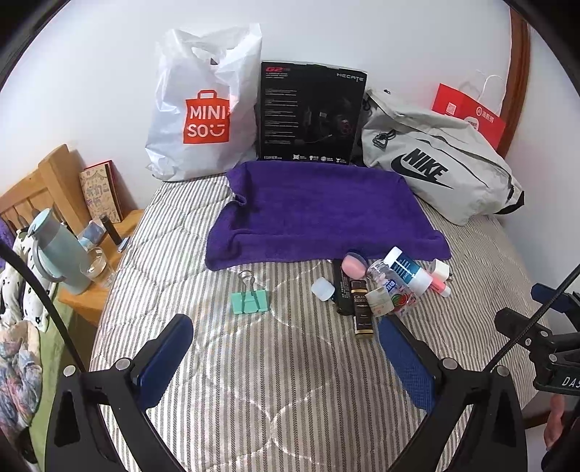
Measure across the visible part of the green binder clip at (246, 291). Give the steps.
True span ~ 4.0 cm
Edge pixels: (231, 294), (264, 289)
Span in the image = sqrt((264 - 231)**2 + (294 - 289)**2) = 33 px
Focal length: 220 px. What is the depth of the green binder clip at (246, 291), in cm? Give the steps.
Depth = focal length * true span / span in the image = 220 * 4.0 / 33 = 26.7 cm
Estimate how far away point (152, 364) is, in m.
0.07
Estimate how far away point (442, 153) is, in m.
0.34
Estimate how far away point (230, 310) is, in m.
0.26
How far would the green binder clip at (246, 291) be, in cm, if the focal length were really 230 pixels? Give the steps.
Depth = focal length * true span / span in the image = 230 * 4.0 / 33 = 27.9 cm
